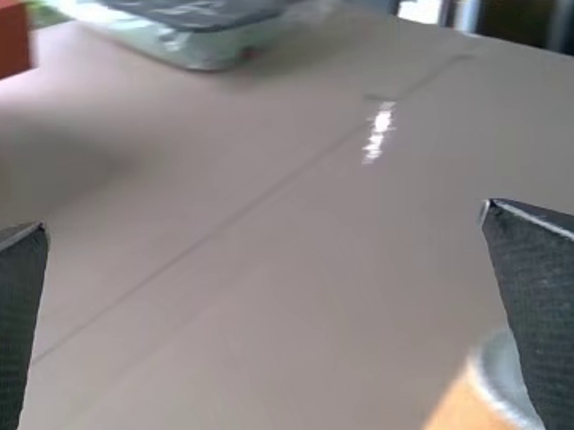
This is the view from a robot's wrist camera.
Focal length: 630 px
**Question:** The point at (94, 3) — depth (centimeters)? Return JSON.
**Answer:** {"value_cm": 62.9}

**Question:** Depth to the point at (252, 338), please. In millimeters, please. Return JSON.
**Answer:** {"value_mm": 317}

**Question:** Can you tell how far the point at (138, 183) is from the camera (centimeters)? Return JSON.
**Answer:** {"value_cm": 42.6}

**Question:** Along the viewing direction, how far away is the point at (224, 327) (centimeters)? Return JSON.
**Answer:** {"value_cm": 32.1}

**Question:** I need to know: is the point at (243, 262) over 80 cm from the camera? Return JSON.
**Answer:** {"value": false}

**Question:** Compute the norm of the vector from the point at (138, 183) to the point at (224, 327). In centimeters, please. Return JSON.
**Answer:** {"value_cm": 14.9}

